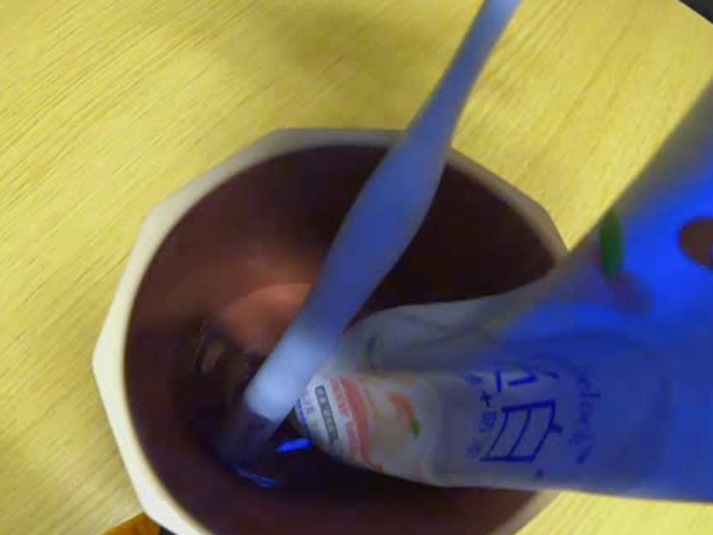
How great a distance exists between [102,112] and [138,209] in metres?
0.061

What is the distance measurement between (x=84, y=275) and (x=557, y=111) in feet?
0.722

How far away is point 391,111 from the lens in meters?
0.224

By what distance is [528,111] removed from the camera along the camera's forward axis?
0.232 metres

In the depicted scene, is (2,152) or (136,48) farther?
(136,48)

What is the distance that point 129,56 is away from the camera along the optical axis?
225 mm

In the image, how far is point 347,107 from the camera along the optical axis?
22.2 centimetres

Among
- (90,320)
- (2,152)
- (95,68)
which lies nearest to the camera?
(90,320)

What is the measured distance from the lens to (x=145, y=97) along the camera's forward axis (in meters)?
0.216

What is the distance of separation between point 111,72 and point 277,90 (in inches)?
3.17

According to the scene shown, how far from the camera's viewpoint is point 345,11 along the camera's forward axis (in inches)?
9.73

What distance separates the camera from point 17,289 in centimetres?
17.8

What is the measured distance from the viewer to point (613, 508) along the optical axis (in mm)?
176

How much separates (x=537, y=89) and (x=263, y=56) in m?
0.129

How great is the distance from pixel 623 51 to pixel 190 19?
235mm

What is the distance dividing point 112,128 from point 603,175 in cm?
21.5

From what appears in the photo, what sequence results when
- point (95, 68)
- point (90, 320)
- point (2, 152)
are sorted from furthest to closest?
point (95, 68)
point (2, 152)
point (90, 320)

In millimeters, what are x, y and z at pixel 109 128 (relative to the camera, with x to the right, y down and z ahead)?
(-102, -69, 208)

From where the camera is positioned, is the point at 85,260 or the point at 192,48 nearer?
the point at 85,260

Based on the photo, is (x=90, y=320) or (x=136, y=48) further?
(x=136, y=48)

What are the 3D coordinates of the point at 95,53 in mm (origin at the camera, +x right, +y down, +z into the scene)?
(-120, -121, 225)

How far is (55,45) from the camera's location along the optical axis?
226mm

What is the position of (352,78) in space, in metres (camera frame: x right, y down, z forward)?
(0.002, -0.094, 0.229)
